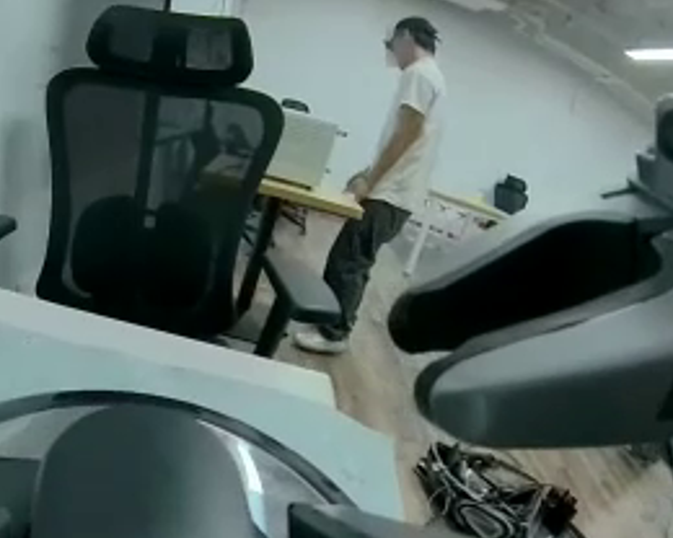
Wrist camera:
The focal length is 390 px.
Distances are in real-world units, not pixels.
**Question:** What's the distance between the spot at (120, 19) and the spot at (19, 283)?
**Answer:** 73.0 cm

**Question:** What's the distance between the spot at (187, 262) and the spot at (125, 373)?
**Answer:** 63.5 cm

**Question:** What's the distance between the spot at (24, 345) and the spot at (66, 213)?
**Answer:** 63.8 cm

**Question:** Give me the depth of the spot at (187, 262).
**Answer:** 83.4 cm

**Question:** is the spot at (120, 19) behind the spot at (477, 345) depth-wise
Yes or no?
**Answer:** yes

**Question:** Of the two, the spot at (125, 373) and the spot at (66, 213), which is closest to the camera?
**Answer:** the spot at (125, 373)

